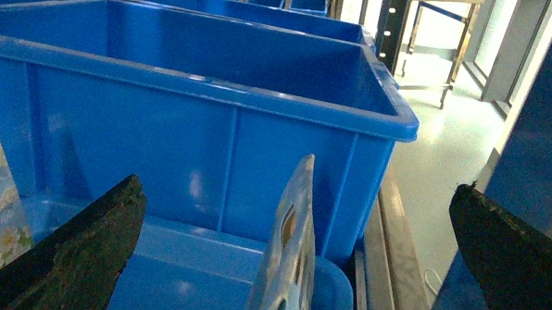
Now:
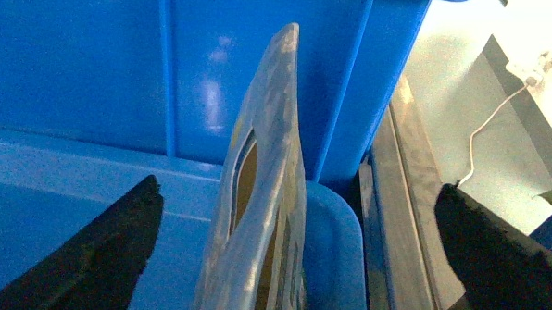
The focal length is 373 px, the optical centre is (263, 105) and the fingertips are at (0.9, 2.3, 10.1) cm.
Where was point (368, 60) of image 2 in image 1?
[355, 177]
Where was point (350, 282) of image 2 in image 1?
out of view
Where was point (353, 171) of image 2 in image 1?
[348, 253]
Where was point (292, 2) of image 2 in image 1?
[309, 137]
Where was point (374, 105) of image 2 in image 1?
[361, 208]
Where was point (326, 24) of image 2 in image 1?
[329, 152]
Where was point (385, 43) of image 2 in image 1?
[366, 167]
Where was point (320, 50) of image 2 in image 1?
[326, 167]
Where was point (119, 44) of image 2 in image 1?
[197, 155]
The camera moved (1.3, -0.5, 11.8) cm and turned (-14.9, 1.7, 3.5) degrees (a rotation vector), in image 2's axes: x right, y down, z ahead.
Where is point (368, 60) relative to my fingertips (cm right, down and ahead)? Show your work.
Same point in image 1: (355, 177)
Lens distortion: small
Without the rotation = (355, 177) rotated by (14.9, -1.7, -3.5) degrees = (343, 74)
Disparity in x = 343 - 368 = -25 px
Pixels from centre = 343 - 263 = 80 px
Depth = (focal length * move right - pixels from centre * move ahead) / disparity = (373 * 1.3 - 80 * 11.8) / (-25) = (484.9 - 944) / (-25) = -459.1 / (-25) = 18.4 cm
Right of the camera = (x - centre x) * depth / focal length = (368 - 263) * 18.4 / 373 = 5.2 cm
Down from the camera = (y - centre y) * depth / focal length = (60 - 105) * 18.4 / 373 = -2.2 cm
From the fingertips = (right, down, depth) - fingertips = (5.2, -2.2, 18.4) - (0.9, 2.3, 10.1) = (4.3, -4.5, 8.3) cm
Is that point where the fingertips would close? no
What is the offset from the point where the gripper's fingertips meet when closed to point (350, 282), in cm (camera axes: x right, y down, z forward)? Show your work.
Same point in image 1: out of view, so can't triangulate
Estimated depth: about 18.9 cm
Right of the camera = (x - centre x) * depth / focal length = (350 - 263) * 18.9 / 373 = 4.4 cm
Down from the camera = (y - centre y) * depth / focal length = (282 - 105) * 18.9 / 373 = 9.0 cm
From the fingertips = (right, down, depth) - fingertips = (4.4, 9.0, 18.9) - (0.9, 2.3, 10.1) = (3.5, 6.7, 8.8) cm
Is that point where the fingertips would close? no
